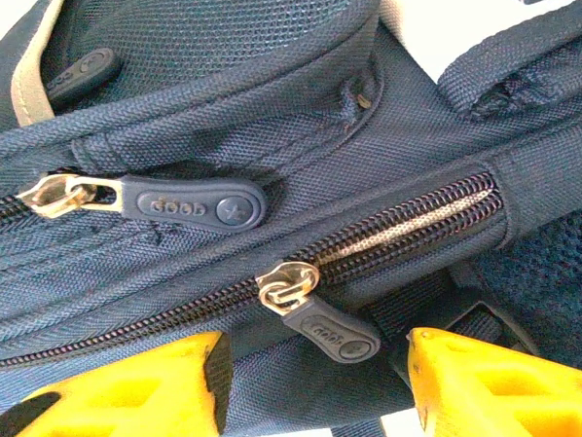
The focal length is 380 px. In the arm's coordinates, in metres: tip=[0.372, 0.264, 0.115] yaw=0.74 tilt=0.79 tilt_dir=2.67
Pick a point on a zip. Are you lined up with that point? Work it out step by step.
Zip: at (407, 228)
Going straight down, the gripper lands at: (319, 347)
Gap right in the picture ≈ 0.025 m
Gap up in the picture ≈ 0.026 m
Picture right, in the arm's axes = (cos(yaw), sin(yaw)) = (cos(0.74), sin(0.74)) = (0.738, 0.674)
Picture up, in the arm's axes = (-sin(yaw), cos(yaw)) = (-0.674, 0.738)
Move = gap right × picture right + gap up × picture up = 0.025 × (0.738, 0.674) + 0.026 × (-0.674, 0.738) = (0.001, 0.036) m
Target = tip + move = (0.372, 0.264) + (0.001, 0.036) = (0.373, 0.300) m
Distance to move = √(0.001² + 0.036²) = 0.036 m
Lined up (within 0.02 m)? 0.036 ≥ 0.02, so no
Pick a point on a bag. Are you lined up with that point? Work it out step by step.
Bag: at (230, 127)
Going straight down, the gripper lands at: (319, 347)
Gap right in the picture ≈ -0.009 m
Gap up in the picture ≈ 0.046 m
Picture right, in the arm's axes = (cos(yaw), sin(yaw)) = (cos(0.74), sin(0.74)) = (0.738, 0.674)
Picture up, in the arm's axes = (-sin(yaw), cos(yaw)) = (-0.674, 0.738)
Move = gap right × picture right + gap up × picture up = -0.009 × (0.738, 0.674) + 0.046 × (-0.674, 0.738) = (-0.038, 0.028) m
Target = tip + move = (0.372, 0.264) + (-0.038, 0.028) = (0.334, 0.292) m
Distance to move = √((-0.038)² + 0.028²) = 0.047 m
Lined up (within 0.02 m)? 0.047 ≥ 0.02, so no
